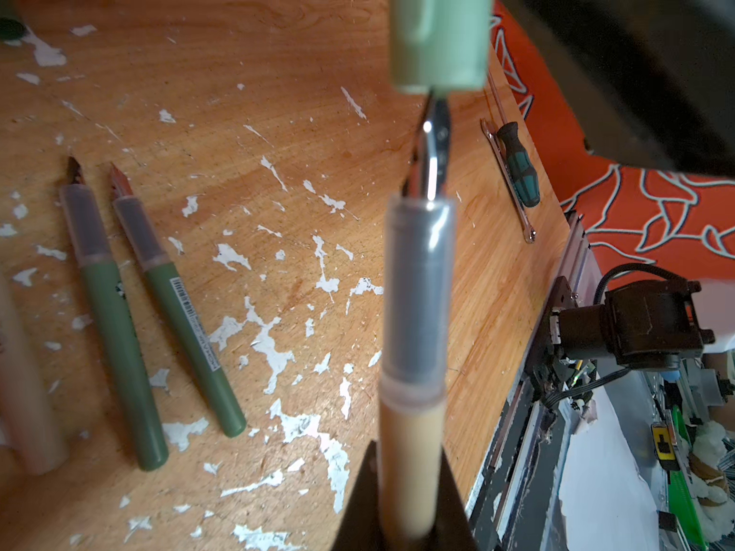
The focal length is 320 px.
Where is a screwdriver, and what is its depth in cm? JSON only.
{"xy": [524, 177], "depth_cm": 42.3}
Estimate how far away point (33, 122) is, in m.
0.130
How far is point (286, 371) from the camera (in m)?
0.179
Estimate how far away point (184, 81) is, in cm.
17.4
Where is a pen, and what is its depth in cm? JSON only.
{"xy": [168, 290], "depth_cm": 14.1}
